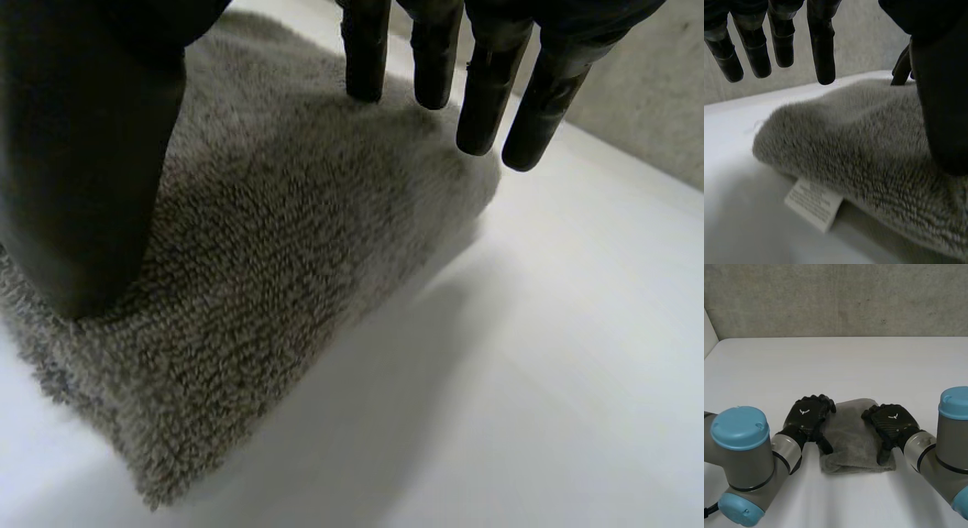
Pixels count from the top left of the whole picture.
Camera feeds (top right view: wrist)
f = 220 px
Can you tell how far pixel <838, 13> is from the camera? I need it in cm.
approximately 76.7 cm
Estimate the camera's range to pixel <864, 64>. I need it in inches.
approximately 35.2 in
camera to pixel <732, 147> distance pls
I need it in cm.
approximately 38.5 cm
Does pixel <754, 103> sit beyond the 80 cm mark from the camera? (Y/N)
N
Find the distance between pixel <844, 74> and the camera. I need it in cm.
approximately 84.3 cm
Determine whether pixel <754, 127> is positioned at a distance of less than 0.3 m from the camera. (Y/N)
N
